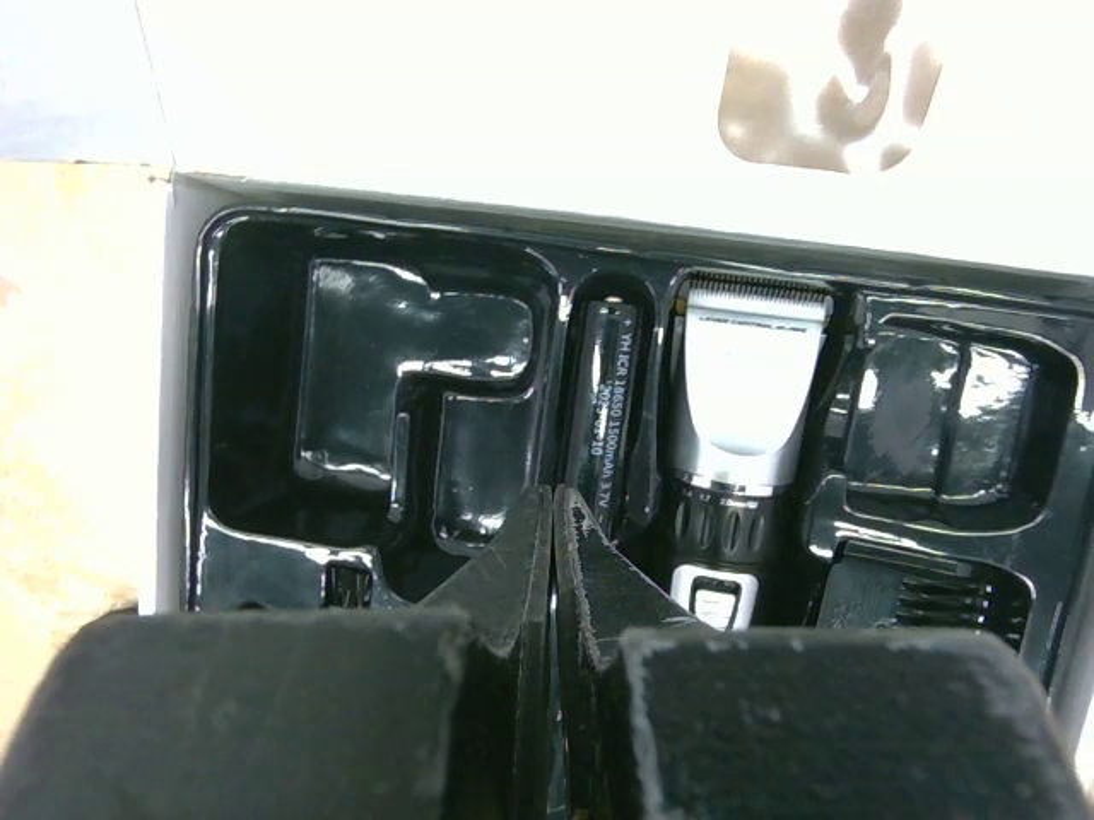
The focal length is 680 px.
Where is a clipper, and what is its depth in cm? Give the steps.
Pixel: (749, 337)
Edges: (670, 439), (795, 465)
Span in the image = √((795 - 670)² + (465 - 439)²) = 128 px
True span ≈ 3.6 cm
Depth = focal length × true span / span in the image = 680 × 3.6 / 128 = 19.1 cm
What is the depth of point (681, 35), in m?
0.143
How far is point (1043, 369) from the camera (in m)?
0.177
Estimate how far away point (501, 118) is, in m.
0.160
